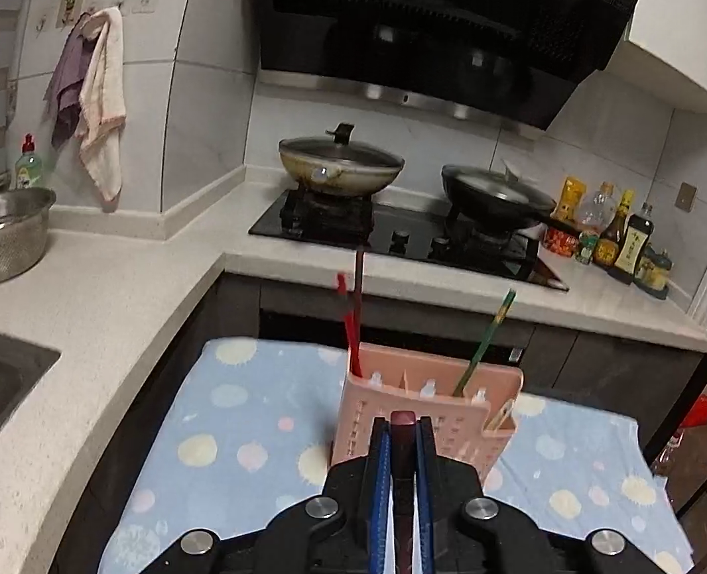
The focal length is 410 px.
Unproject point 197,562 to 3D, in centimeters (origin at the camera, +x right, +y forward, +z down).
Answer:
(-2.7, 5.2, 4.4)

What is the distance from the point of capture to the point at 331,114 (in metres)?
1.20

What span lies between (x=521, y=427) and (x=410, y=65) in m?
0.97

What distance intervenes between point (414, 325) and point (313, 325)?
0.692 feet

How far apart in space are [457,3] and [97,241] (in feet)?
3.07

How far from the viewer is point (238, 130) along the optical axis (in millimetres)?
1129

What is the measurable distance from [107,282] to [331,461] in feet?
1.54

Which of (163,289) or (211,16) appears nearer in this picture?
(163,289)

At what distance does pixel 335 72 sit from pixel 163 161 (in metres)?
0.61

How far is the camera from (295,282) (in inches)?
31.51

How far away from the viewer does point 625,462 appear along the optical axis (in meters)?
0.48

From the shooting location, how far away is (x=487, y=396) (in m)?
0.42

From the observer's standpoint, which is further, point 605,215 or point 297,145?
point 605,215

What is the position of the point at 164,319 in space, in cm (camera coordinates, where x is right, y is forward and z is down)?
(-26.7, 53.1, 4.1)

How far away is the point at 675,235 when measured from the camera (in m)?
1.07

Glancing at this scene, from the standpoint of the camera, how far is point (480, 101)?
108.6cm

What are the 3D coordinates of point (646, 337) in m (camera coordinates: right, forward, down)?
(0.728, 0.822, 0.113)

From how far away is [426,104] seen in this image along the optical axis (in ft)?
3.69

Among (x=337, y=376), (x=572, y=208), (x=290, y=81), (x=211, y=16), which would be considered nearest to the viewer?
(x=337, y=376)

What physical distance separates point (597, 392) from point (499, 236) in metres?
0.50

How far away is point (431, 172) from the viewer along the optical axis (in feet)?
4.17

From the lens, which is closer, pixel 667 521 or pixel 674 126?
pixel 667 521

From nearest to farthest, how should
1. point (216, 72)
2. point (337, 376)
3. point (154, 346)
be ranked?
point (154, 346) < point (337, 376) < point (216, 72)
